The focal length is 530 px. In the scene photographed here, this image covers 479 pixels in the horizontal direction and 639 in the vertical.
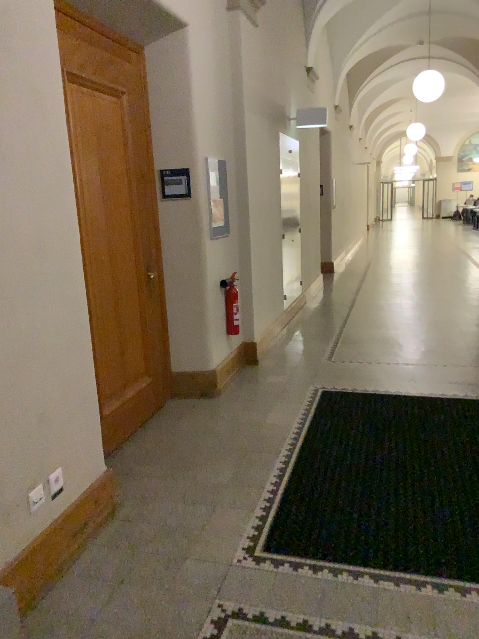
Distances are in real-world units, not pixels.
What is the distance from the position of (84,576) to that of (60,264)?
4.26ft

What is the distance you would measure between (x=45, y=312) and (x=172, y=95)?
2.19m

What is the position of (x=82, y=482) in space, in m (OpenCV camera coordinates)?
(-0.72, 0.78, 2.43)

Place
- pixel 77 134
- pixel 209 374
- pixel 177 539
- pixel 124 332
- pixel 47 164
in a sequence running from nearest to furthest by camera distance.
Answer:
pixel 47 164 < pixel 177 539 < pixel 77 134 < pixel 124 332 < pixel 209 374

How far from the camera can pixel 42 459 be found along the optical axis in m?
2.14

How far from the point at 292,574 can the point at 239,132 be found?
3.59m

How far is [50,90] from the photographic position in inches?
85.0

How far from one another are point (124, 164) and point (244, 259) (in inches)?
63.8

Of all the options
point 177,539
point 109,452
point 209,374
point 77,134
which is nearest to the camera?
point 177,539

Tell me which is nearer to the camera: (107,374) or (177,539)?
(177,539)

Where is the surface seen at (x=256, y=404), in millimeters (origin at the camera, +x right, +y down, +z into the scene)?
(138, 685, 3939)

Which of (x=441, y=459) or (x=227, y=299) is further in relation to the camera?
(x=227, y=299)

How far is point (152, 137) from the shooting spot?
3.65 metres

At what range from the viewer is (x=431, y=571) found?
6.90 ft

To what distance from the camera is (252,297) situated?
4.95 metres

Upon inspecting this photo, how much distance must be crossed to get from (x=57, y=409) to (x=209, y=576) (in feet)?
3.04

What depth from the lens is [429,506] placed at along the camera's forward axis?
8.35 ft

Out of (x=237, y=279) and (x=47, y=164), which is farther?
(x=237, y=279)

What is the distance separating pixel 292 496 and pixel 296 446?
1.79ft

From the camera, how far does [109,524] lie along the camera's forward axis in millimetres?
2531

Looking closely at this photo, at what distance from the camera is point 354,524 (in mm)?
2432

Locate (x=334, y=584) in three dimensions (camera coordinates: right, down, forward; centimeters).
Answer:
(37, 105, 205)

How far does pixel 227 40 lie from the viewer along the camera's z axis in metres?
4.36
